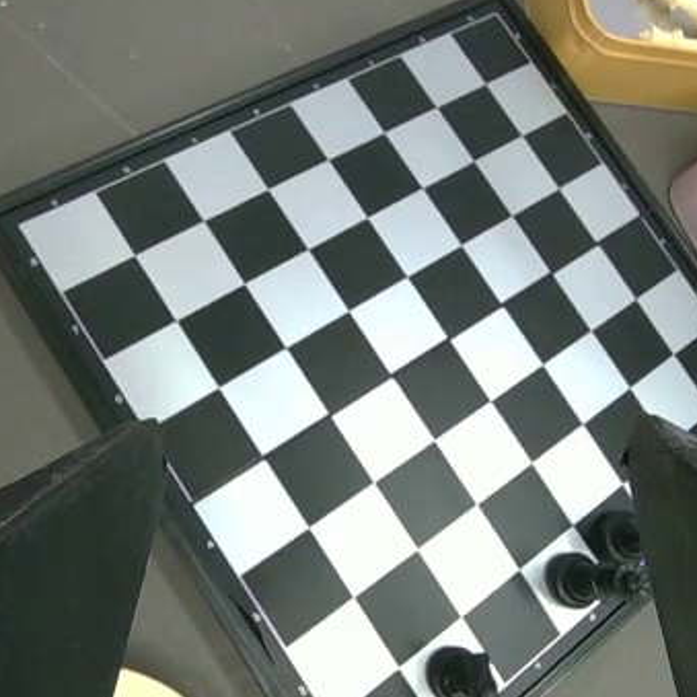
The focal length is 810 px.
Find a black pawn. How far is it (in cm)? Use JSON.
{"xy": [461, 679], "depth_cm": 33.0}
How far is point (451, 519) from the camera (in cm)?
36.7
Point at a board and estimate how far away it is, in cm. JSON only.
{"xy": [391, 292], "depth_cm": 39.0}
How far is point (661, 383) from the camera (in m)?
0.421
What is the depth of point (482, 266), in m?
0.409
